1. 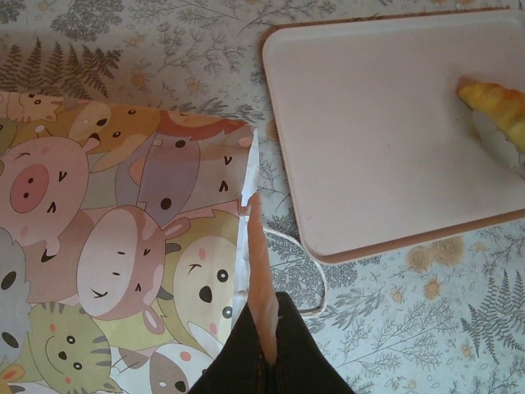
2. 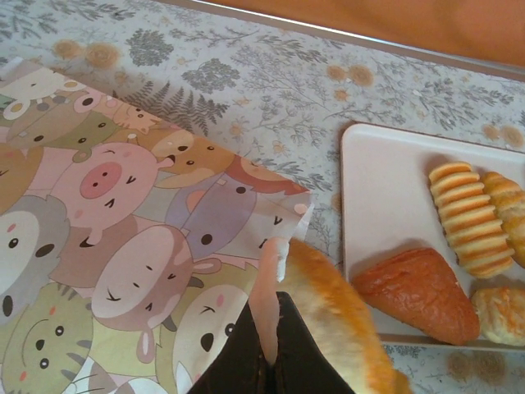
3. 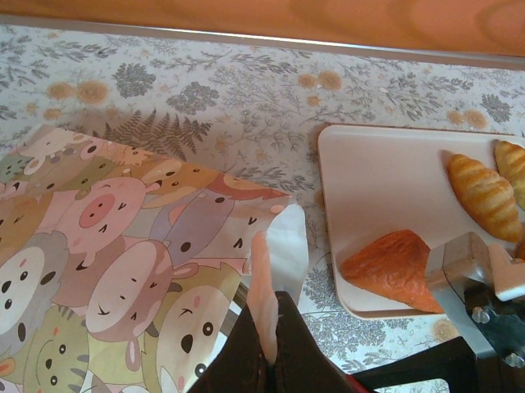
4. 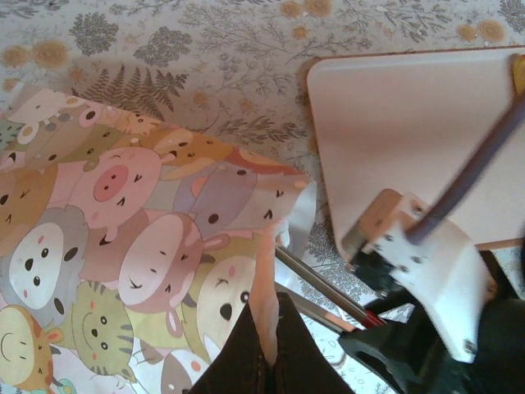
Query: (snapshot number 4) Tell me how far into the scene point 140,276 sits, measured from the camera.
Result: 17.2 cm
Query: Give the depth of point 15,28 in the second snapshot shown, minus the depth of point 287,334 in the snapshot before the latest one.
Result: 32.1 cm
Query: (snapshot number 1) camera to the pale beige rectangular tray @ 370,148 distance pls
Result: 37.3 cm
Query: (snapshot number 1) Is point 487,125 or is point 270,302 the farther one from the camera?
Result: point 487,125
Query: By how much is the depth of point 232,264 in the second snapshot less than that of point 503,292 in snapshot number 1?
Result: 20.4 cm
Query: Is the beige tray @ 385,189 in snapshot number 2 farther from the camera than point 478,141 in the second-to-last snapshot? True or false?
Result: false
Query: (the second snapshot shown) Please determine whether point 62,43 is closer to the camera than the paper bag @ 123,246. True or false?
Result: false
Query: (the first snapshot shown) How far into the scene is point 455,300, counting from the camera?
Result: 37.2 cm
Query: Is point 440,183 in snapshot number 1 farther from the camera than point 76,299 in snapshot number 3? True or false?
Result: true
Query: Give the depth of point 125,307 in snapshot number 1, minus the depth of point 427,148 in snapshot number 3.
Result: -35.3 cm
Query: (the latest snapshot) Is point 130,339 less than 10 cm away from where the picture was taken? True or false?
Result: false
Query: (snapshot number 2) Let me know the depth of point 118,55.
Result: 40.3 cm
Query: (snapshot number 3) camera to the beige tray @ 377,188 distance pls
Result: 45.2 cm
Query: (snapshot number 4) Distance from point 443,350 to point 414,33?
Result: 44.7 cm
